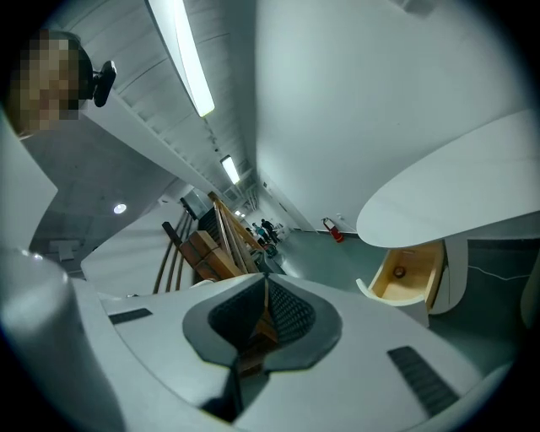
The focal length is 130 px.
- the spot at pixel (187, 121) depth: 1.2 meters
- the spot at pixel (229, 109) range from camera: 1.5 meters
- foreground pick, the spot at pixel (180, 282) vs the spot at pixel (157, 278): the spot at pixel (157, 278)
- the spot at pixel (263, 268) camera depth: 2.1 meters
- distance from the spot at pixel (180, 282) to the spot at pixel (263, 268): 1.6 meters
